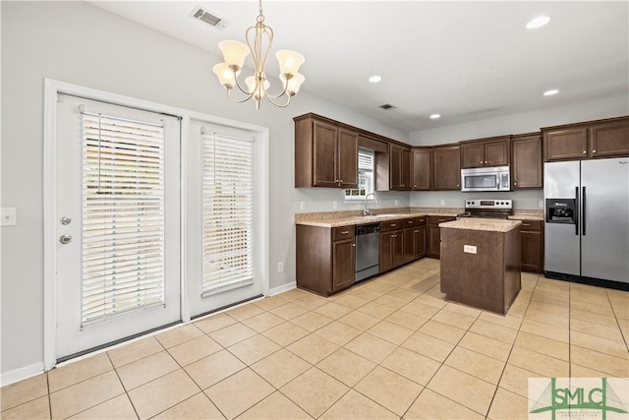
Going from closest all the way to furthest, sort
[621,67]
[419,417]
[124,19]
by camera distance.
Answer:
1. [419,417]
2. [124,19]
3. [621,67]

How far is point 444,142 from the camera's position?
20.4 ft

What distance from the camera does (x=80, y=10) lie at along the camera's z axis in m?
2.26

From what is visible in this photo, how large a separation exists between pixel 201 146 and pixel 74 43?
1215 millimetres

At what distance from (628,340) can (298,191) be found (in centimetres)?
361

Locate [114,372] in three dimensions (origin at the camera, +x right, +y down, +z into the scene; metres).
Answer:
(-1.47, 1.19, 2.09)

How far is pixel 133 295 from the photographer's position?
8.40ft

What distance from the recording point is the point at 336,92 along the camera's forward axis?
422 cm

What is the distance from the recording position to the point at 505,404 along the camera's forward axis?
1.74 m

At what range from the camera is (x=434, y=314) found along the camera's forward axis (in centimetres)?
309

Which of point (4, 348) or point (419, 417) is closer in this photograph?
point (419, 417)

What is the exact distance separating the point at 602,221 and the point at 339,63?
4160 millimetres

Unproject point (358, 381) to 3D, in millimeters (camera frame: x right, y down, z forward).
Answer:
(303, 1185, 1976)

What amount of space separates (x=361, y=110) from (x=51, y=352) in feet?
16.3

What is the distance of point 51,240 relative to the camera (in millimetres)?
2119

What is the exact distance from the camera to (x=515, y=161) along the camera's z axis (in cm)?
506

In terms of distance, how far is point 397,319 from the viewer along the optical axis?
2969 millimetres

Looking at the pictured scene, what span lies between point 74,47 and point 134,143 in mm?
789

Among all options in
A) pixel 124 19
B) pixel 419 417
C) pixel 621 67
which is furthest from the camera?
pixel 621 67

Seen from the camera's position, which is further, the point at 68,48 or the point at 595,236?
the point at 595,236

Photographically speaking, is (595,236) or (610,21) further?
(595,236)

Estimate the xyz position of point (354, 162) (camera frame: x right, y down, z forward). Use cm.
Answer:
(62, -74, 445)

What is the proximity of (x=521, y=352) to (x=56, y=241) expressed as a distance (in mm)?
3767
